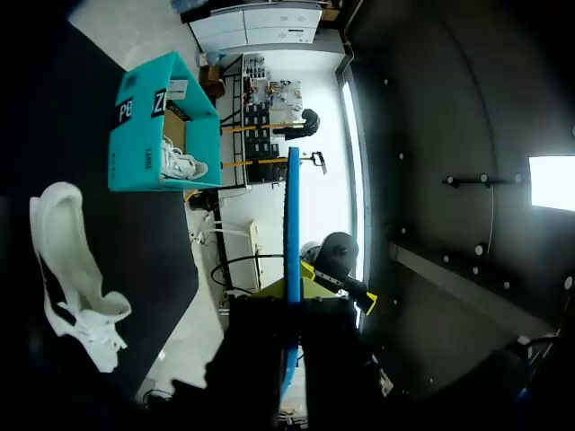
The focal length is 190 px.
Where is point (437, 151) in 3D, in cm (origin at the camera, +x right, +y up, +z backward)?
(217.7, 89.3, -210.0)

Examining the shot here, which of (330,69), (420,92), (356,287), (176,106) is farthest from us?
(330,69)

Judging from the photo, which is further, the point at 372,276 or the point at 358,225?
the point at 372,276

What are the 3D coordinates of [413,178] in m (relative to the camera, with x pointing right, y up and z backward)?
(2.069, 0.560, -2.710)

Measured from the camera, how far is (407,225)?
9.752 feet

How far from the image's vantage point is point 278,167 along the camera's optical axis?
8.955ft

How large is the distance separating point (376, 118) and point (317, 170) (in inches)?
62.01

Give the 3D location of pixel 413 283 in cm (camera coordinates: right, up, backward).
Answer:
(224.0, -133.1, -277.9)

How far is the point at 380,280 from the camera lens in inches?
133.76

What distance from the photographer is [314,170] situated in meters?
3.258

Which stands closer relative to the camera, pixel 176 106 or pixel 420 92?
pixel 176 106

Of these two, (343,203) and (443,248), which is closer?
(443,248)

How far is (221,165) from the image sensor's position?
2284mm

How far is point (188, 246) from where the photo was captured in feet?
2.045

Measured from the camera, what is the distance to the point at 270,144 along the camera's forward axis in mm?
2698

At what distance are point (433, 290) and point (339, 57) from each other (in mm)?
4505

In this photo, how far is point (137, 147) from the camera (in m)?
0.241

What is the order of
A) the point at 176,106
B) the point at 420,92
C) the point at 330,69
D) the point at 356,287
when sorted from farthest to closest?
the point at 330,69 > the point at 420,92 > the point at 176,106 > the point at 356,287

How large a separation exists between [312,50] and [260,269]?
3953mm

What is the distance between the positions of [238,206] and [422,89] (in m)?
3.728

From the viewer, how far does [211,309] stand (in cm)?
234.0

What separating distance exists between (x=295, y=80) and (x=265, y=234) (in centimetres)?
301.1

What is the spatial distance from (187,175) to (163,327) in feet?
1.433
